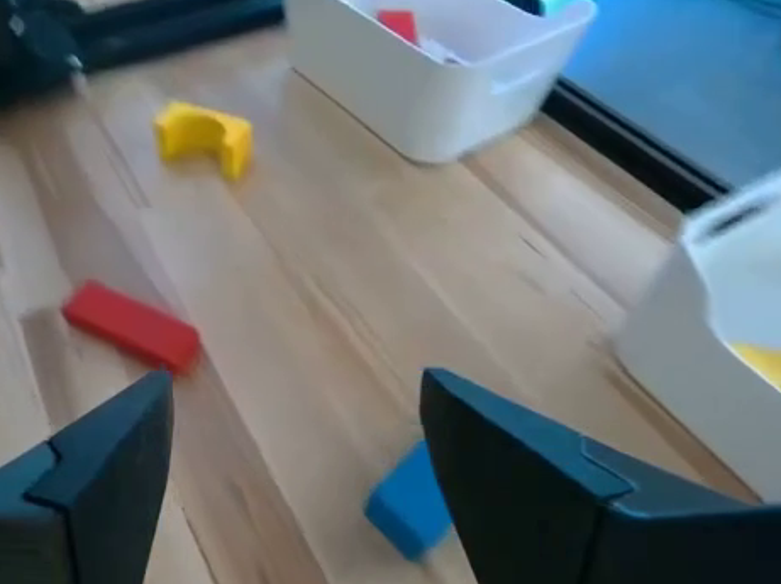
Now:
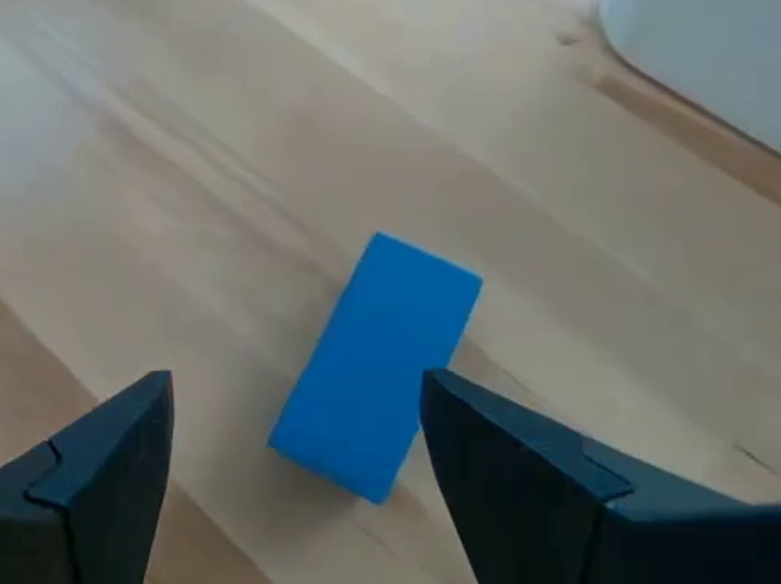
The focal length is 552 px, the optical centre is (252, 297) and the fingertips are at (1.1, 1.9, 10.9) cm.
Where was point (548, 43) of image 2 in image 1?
[581, 343]
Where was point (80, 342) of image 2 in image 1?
[258, 414]
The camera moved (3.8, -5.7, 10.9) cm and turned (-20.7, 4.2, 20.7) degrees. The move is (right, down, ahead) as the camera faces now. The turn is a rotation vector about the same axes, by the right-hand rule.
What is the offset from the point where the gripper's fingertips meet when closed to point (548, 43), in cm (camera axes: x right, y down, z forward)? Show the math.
Same point in image 1: (581, 343)
Lens distortion: small
With the camera's turn undone = (581, 343) rotated by (20.7, -4.2, -20.7) degrees = (509, 27)
Shift in x = 509 − 548 = -39 px
Pixels from centre = 509 − 252 = 257 px
Depth = (focal length × move right − pixels from centre × move ahead) ÷ shift = (552 × 3.8 − 257 × 10.9) ÷ (-39) = (2097.6 − 2801.3) ÷ (-39) = -703.7 ÷ (-39) = 18.0 cm
Right of the camera ≈ 9.8 cm
Down from the camera ≈ -8.4 cm
From the fingertips = (right, down, depth) − fingertips = (9.8, -8.4, 18.0) − (1.1, 1.9, 10.9) = (8.7, -10.3, 7.1) cm
Between the fingers? no
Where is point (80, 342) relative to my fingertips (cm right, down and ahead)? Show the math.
Same point in image 1: (258, 414)
Lens distortion: small
With the camera's turn undone = (258, 414) rotated by (20.7, -4.2, -20.7) degrees = (223, 214)
Shift in x = 223 − 80 = 143 px
Pixels from centre = 223 − 252 = -29 px
Depth = (focal length × move right − pixels from centre × move ahead) ÷ shift = (552 × 3.8 − (-29) × 10.9) ÷ 143 = (2097.6 − (-316.1)) ÷ 143 = 2413.7 ÷ 143 = 16.9 cm
Right of the camera = (x − centre x) × depth ÷ focal length = (80 − 252) × 16.9 ÷ 552 = -5.3 cm
Down from the camera = (y − centre y) × depth ÷ focal length = (342 − 297) × 16.9 ÷ 552 = 1.4 cm
From the fingertips = (right, down, depth) − fingertips = (-5.3, 1.4, 16.9) − (1.1, 1.9, 10.9) = (-6.4, -0.5, 6.0) cm
Between the fingers? no
